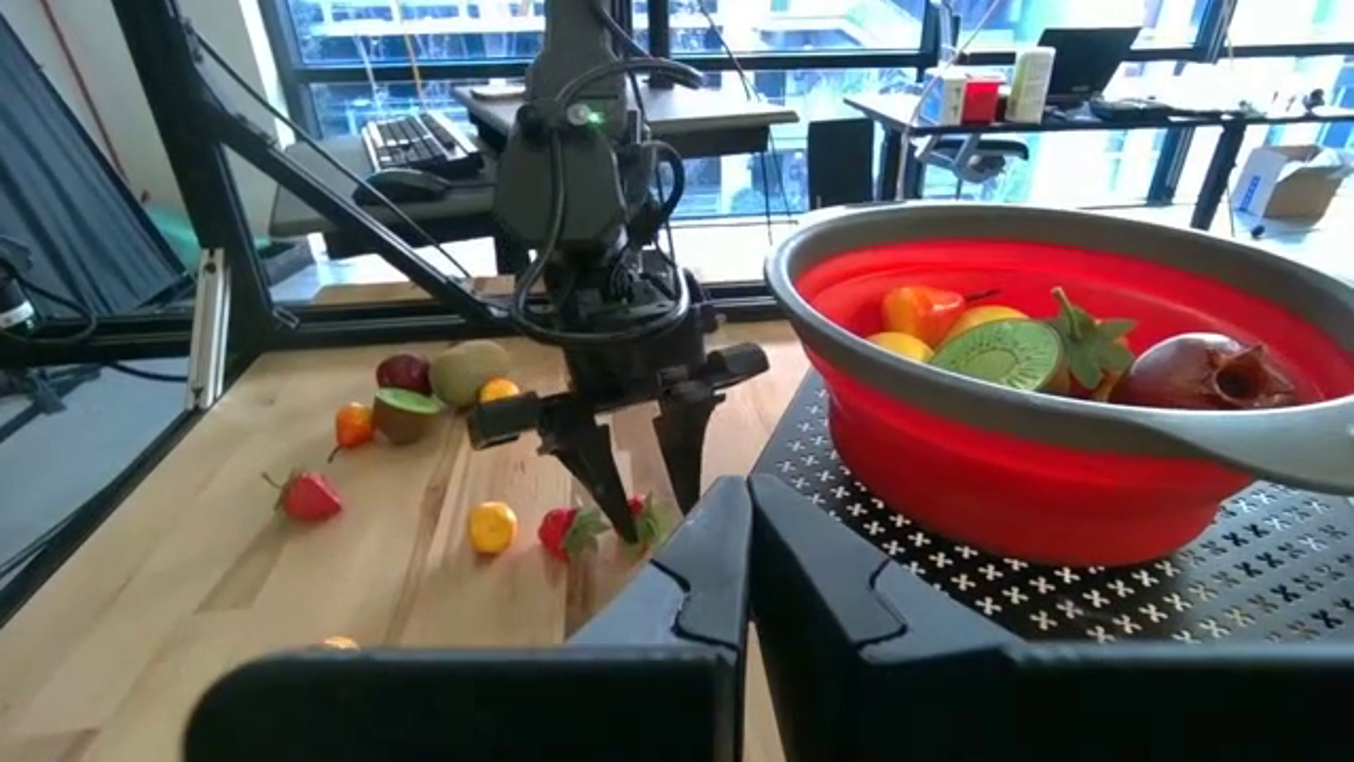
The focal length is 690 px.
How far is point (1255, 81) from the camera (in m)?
2.604
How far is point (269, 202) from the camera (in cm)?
82.0
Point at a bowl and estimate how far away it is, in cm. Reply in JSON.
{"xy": [1060, 479], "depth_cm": 18.4}
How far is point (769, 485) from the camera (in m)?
0.099
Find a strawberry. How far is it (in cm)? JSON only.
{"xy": [572, 525], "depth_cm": 42.0}
